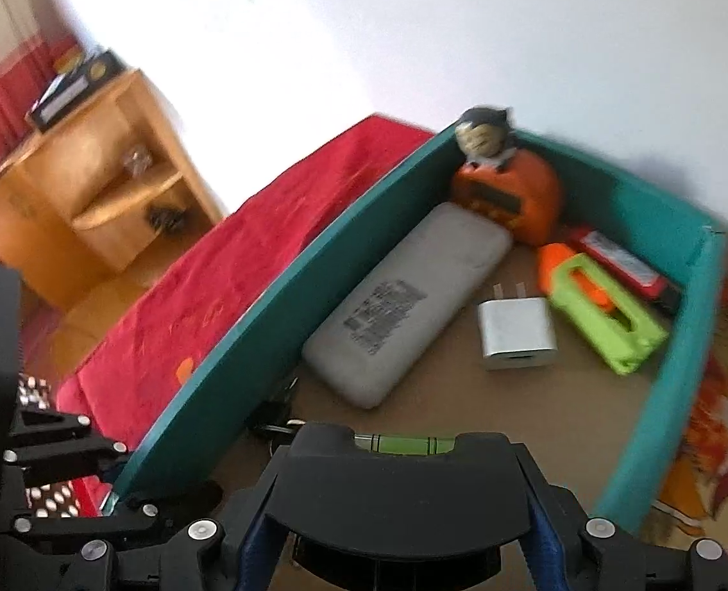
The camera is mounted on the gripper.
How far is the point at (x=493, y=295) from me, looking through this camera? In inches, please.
The point at (x=493, y=295) sits about 9 in away.
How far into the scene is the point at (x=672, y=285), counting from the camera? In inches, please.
The point at (x=672, y=285) sits about 8 in away.
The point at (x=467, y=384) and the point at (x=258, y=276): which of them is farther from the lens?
The point at (x=258, y=276) is further.
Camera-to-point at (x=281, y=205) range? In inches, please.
Somewhere near 13 in.
